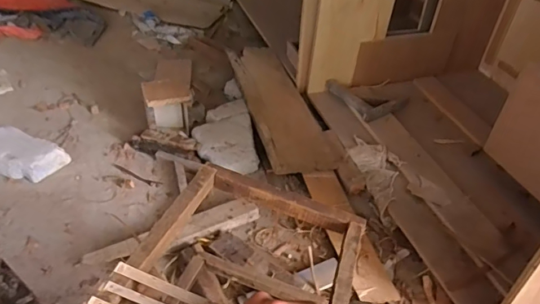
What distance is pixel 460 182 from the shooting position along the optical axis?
49.64 inches

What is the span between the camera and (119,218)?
1085 millimetres

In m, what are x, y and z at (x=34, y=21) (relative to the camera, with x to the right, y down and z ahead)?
(-0.985, -0.546, 1.872)

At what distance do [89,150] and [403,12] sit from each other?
1.449 meters

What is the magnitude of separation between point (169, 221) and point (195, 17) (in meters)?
1.581

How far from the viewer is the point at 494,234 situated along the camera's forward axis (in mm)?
975

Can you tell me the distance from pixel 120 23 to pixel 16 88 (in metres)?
0.568

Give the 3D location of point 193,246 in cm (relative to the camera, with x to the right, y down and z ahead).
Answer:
(-17.4, 21.7, 98.4)

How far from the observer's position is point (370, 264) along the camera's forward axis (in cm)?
97.1

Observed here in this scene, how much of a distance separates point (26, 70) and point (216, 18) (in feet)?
2.643

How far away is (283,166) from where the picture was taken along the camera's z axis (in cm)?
111.7

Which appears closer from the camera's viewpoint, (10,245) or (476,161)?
(10,245)

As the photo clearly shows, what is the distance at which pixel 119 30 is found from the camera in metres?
1.871

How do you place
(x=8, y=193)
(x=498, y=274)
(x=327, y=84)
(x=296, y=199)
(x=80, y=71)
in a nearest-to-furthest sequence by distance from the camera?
1. (x=296, y=199)
2. (x=498, y=274)
3. (x=8, y=193)
4. (x=327, y=84)
5. (x=80, y=71)

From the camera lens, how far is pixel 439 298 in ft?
2.969

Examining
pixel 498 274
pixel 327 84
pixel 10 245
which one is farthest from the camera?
pixel 327 84

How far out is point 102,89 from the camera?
1524 millimetres

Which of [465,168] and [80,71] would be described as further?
[80,71]

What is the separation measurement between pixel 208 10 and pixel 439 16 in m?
1.064

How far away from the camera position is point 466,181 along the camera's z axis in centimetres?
125.3

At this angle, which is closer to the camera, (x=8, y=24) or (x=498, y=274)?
(x=498, y=274)

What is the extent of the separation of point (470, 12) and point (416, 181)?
74.9 centimetres

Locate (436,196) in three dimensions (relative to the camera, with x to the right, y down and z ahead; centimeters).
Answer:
(42.9, 11.5, 107.3)
